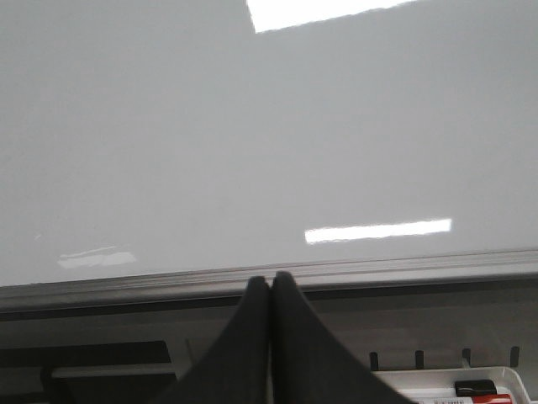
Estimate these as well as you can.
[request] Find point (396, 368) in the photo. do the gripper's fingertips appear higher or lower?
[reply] Higher
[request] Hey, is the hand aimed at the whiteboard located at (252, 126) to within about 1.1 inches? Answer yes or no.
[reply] Yes
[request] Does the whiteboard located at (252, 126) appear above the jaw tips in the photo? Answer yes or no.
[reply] Yes
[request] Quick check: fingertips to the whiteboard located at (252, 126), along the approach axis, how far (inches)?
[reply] 9
